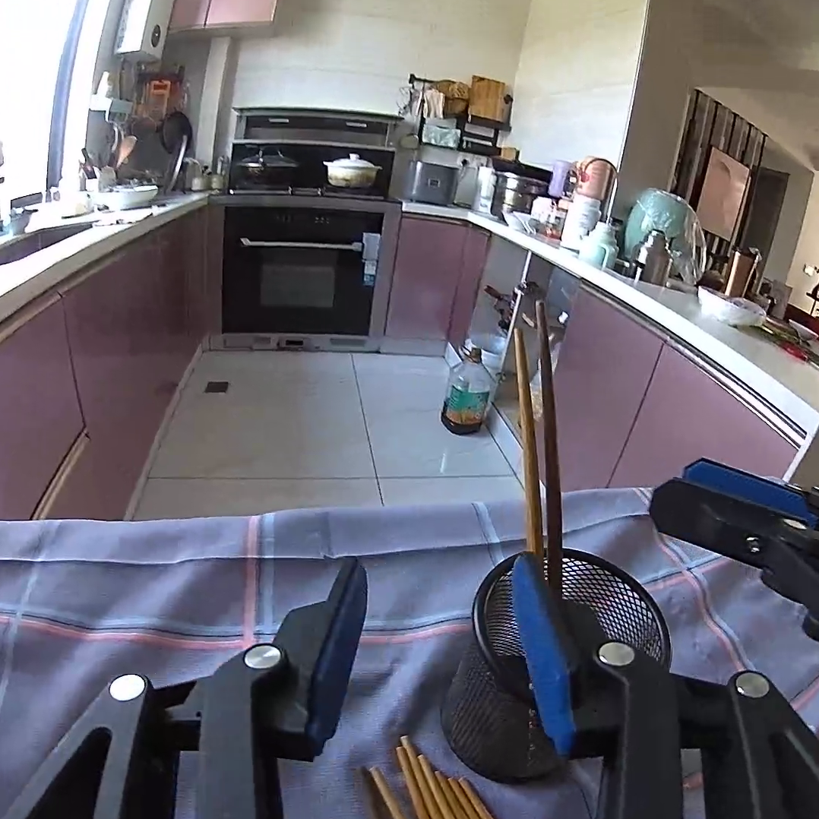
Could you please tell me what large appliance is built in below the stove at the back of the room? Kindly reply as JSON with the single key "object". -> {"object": "oven"}
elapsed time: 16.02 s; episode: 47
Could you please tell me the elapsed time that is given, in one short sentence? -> The elapsed time is 16.02 s.
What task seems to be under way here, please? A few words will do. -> Putting chopsticks into a mesh holder
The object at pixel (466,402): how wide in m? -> 0.18
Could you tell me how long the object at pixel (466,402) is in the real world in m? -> 0.34
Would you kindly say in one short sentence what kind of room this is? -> This is a kitchen with pinkish-purple cabinets.
